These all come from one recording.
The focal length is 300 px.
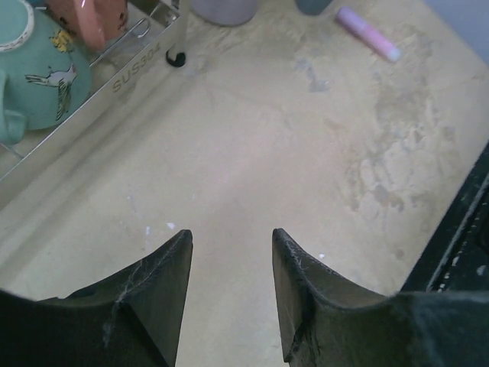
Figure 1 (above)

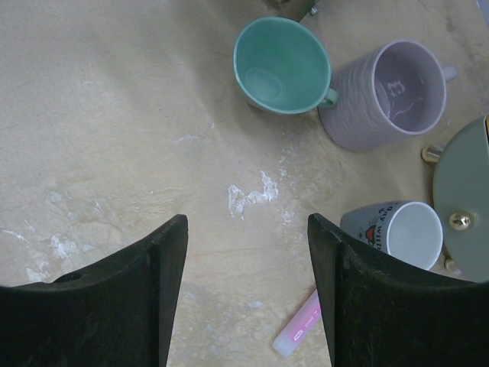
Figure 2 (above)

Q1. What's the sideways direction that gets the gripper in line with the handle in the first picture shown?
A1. left

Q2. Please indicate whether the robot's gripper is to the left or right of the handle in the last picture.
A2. left

